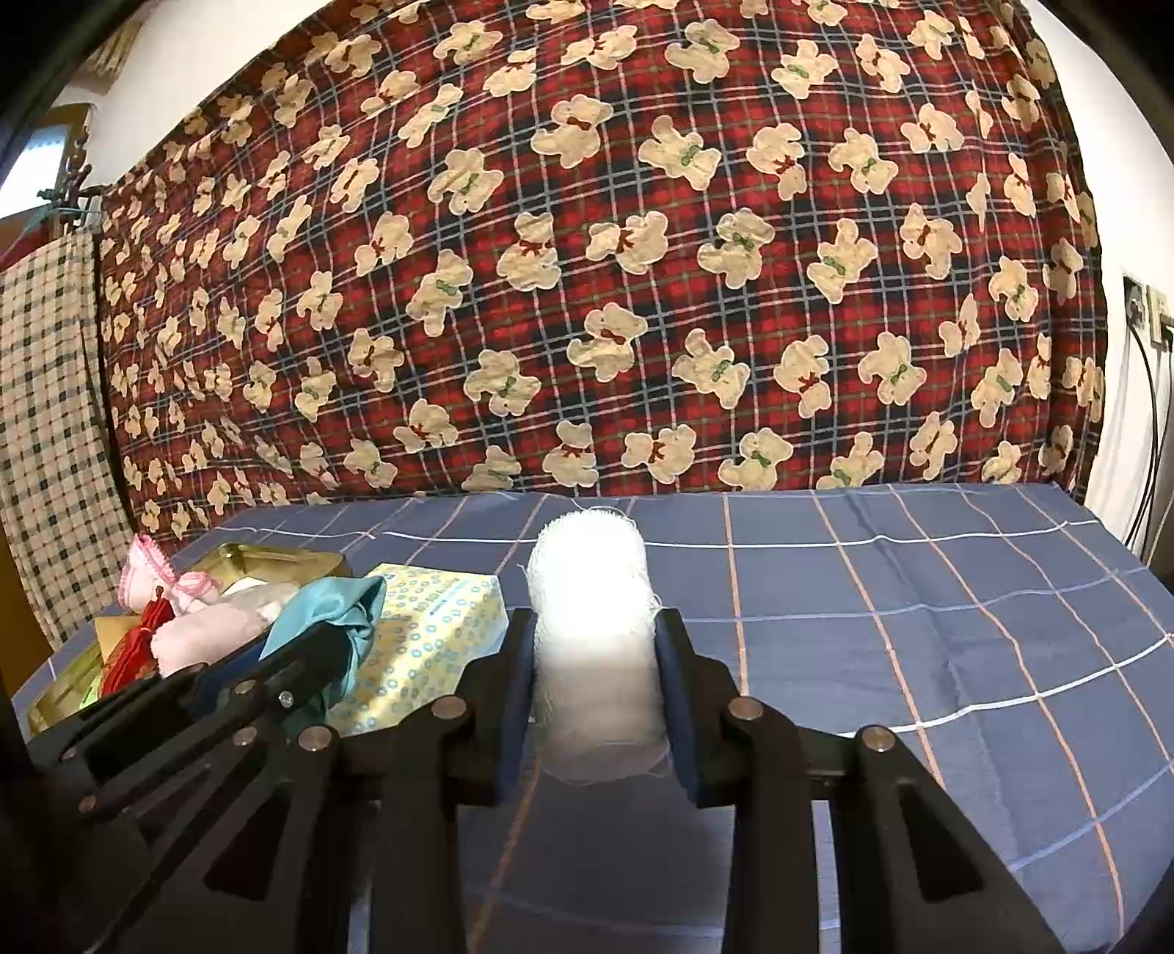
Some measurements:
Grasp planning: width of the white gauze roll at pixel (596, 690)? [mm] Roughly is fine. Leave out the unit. 29
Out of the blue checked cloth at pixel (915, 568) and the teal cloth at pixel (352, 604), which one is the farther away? blue checked cloth
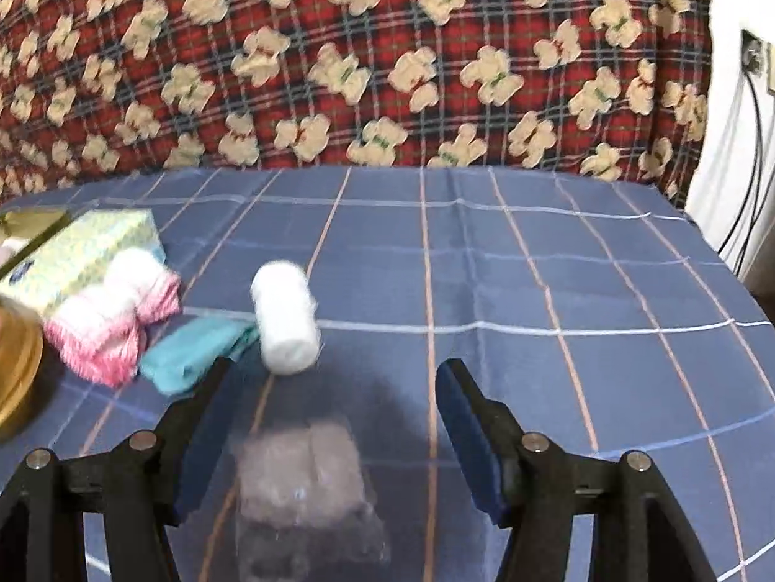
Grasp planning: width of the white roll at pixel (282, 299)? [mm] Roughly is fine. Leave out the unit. 33
